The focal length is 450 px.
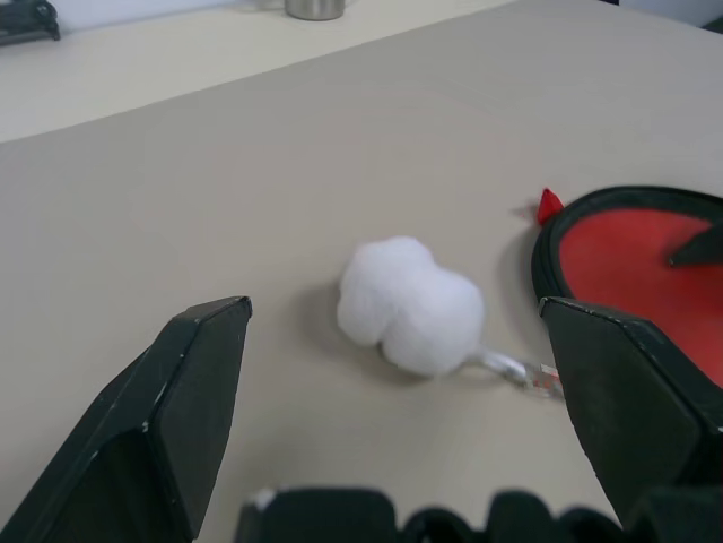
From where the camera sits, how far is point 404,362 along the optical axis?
192 mm

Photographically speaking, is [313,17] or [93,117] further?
[313,17]

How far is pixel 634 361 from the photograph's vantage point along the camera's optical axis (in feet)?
0.231

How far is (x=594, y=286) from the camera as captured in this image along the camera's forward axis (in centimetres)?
23.0

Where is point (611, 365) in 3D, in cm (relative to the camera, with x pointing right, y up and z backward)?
(4.3, -1.5, -7.6)

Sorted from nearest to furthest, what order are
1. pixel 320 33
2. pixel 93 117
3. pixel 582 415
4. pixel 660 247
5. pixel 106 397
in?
pixel 106 397, pixel 582 415, pixel 660 247, pixel 93 117, pixel 320 33

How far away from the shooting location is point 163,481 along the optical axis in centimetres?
6.1

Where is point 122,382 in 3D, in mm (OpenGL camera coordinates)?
(-35, -15, -65)

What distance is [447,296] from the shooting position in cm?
18.8

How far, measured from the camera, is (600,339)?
80 millimetres

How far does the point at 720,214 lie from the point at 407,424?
0.246 m

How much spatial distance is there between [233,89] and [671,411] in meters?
0.411

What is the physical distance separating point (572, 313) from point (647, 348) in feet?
0.074

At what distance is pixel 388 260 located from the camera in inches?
7.80

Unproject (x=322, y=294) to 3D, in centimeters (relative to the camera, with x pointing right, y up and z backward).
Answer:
(-2.0, -0.9, -22.7)

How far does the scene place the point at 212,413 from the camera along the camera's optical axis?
0.077m

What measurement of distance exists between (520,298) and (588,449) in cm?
15.7

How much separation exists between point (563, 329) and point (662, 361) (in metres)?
0.029

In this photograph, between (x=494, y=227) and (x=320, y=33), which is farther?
(x=320, y=33)

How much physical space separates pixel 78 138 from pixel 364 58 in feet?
0.920

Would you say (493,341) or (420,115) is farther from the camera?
(420,115)

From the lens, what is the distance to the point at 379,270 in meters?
0.196

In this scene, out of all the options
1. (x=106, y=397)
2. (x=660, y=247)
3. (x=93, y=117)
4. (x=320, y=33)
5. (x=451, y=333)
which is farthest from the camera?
(x=320, y=33)
